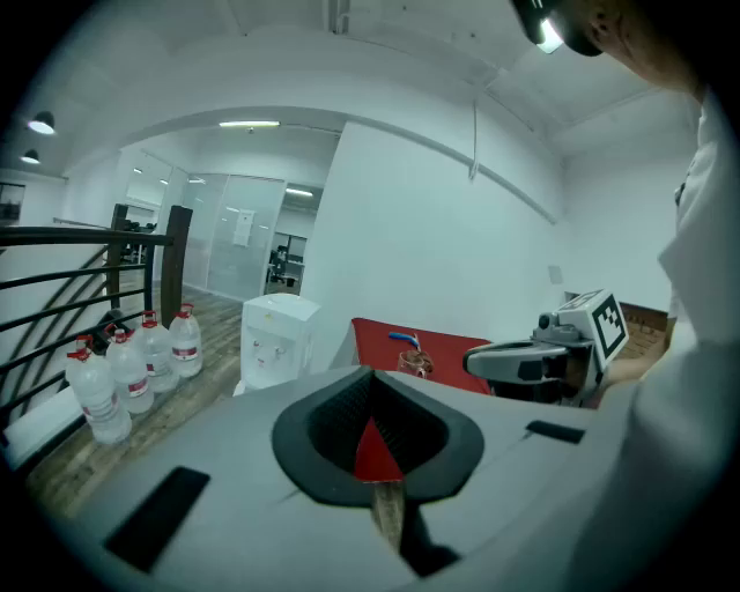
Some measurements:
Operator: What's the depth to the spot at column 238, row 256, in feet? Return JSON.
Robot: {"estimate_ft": 9.4}
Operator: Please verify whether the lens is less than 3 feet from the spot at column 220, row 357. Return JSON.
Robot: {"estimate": false}
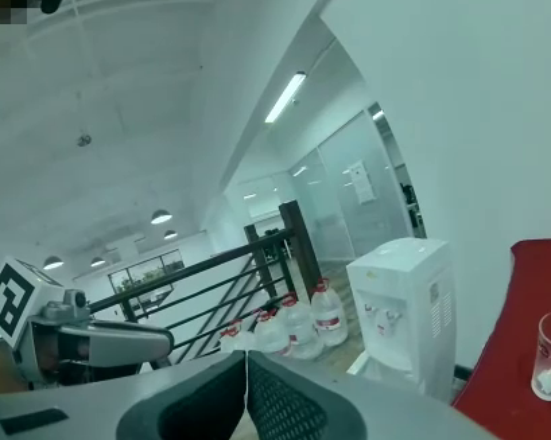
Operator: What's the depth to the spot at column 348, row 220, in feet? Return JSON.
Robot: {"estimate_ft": 13.1}
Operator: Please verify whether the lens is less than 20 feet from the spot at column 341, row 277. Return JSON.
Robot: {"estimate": true}
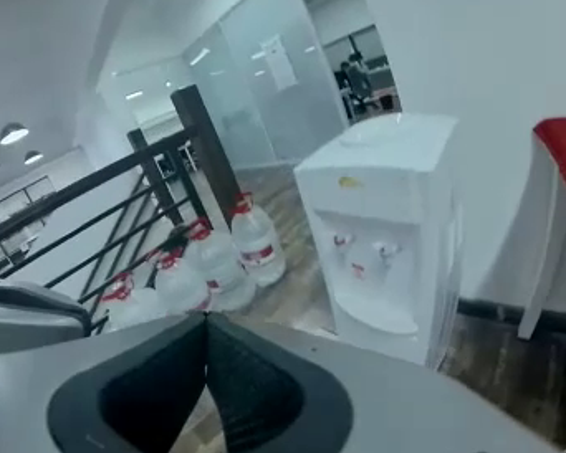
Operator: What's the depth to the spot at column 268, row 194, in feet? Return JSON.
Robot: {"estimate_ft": 9.7}
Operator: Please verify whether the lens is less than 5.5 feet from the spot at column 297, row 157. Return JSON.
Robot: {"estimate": false}
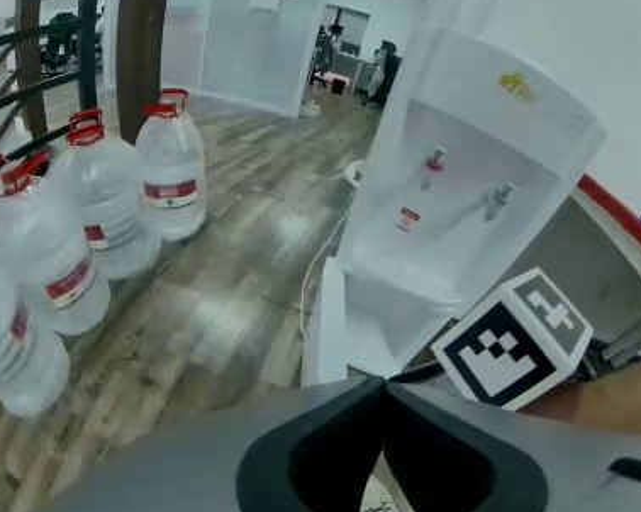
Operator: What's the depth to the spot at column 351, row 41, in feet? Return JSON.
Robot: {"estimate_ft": 13.1}
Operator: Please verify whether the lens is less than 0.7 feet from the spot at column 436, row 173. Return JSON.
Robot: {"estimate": false}
